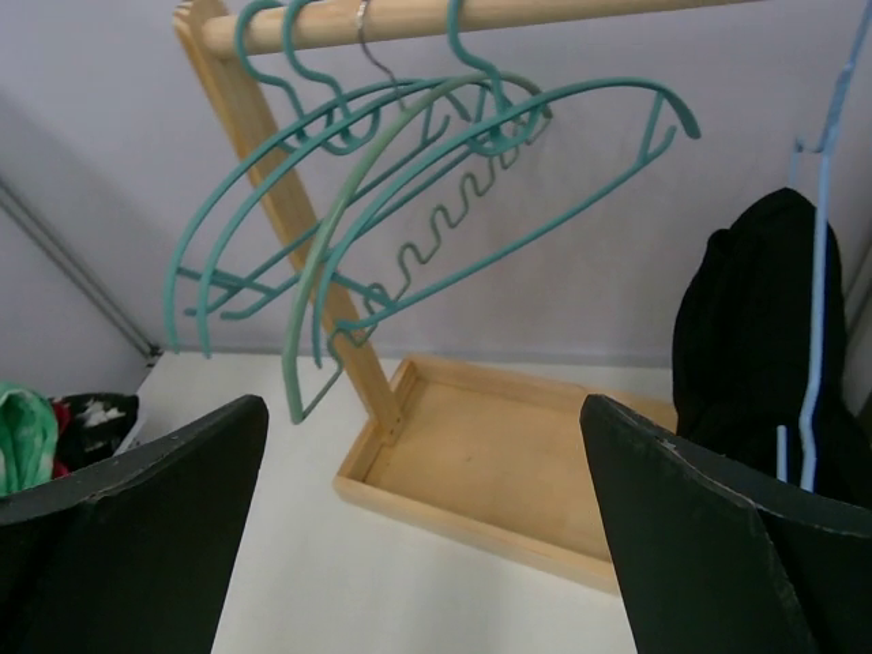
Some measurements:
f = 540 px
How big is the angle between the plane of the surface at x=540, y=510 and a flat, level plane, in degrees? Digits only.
0
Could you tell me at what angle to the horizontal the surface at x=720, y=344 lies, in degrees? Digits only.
59
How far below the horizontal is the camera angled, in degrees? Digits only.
43
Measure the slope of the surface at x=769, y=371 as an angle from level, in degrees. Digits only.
26
